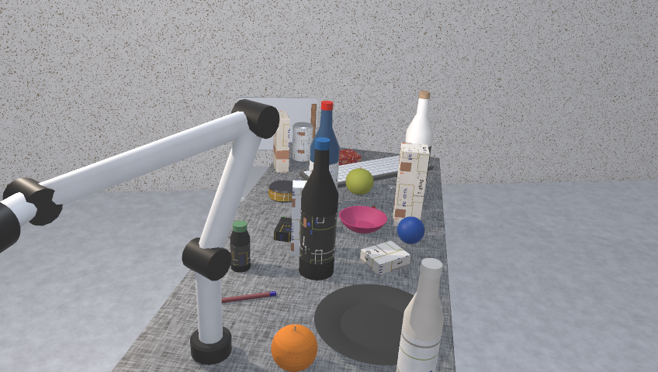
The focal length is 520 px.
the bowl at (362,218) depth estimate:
1.3 m
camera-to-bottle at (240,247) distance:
1.1 m
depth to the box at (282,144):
1.6 m
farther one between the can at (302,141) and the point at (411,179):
The can at (302,141)
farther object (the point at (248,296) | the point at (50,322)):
The point at (50,322)
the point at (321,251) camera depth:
1.1 m
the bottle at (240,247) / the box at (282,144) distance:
0.6 m
